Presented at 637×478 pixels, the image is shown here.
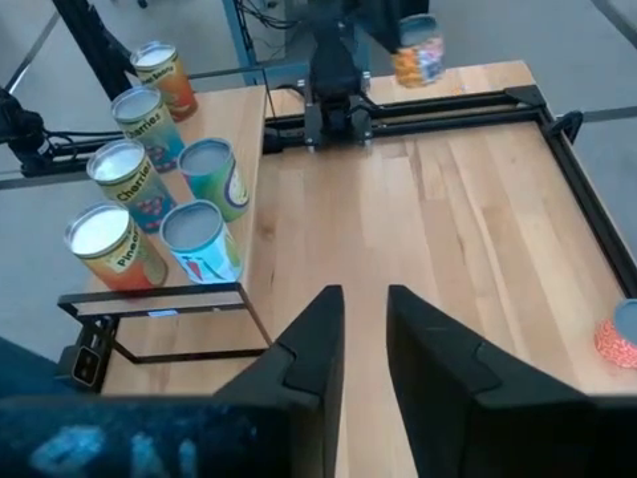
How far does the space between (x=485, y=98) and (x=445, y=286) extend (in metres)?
0.417

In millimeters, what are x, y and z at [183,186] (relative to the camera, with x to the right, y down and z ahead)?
(-185, -72, 587)

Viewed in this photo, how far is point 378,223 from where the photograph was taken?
69.4 centimetres

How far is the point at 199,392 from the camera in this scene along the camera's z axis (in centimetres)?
56.6

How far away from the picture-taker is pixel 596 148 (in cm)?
182.8

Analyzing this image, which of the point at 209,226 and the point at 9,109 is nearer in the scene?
the point at 209,226

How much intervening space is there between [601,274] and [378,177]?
0.366 m

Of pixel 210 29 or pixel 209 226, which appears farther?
pixel 210 29

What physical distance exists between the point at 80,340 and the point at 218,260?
0.286 meters

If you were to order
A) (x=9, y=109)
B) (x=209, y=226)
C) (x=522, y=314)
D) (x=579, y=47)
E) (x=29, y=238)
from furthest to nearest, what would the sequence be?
(x=579, y=47), (x=29, y=238), (x=9, y=109), (x=522, y=314), (x=209, y=226)

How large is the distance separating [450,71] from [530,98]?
187mm

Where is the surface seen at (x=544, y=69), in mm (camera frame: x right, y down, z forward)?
(1171, -876, 2201)

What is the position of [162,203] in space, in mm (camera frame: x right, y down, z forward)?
(-193, -43, 527)

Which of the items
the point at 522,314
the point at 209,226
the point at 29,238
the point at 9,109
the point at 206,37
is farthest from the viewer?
the point at 206,37

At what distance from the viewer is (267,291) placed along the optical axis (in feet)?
2.115

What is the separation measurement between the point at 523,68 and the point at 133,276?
0.851 metres

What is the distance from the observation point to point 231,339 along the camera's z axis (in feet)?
1.986

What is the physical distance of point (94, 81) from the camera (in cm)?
272.1

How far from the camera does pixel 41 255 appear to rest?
188.5 centimetres

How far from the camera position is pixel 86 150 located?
2.895 feet

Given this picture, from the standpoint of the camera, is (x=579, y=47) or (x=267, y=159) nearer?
(x=267, y=159)

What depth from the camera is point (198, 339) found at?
2.008 ft

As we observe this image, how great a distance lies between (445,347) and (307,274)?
22.97 inches
